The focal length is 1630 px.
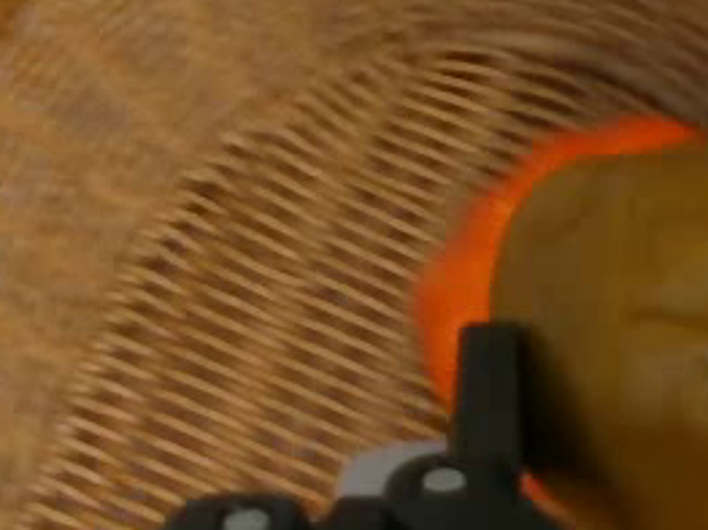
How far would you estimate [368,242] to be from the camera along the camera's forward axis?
399 mm

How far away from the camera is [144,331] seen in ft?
1.34

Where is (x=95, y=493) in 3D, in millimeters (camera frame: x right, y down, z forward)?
(-60, 53, 400)

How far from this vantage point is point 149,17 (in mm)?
398

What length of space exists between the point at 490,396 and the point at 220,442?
0.773 ft

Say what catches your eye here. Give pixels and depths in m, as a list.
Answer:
- tomato (460, 287): 0.330 m

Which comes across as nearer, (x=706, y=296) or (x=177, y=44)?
(x=706, y=296)

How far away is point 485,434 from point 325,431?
0.23m

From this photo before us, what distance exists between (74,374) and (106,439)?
0.02 m

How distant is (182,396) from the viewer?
0.40 m

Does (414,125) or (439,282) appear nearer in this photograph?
(439,282)

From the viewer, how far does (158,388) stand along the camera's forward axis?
40.2 cm

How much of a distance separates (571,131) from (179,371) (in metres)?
0.11

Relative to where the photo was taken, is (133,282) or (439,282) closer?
(439,282)

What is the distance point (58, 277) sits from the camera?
1.338 feet

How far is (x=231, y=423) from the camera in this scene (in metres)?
0.40

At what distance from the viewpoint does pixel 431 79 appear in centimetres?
40.5

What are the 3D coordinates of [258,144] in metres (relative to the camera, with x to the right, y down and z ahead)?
(-0.024, -0.030, 0.413)
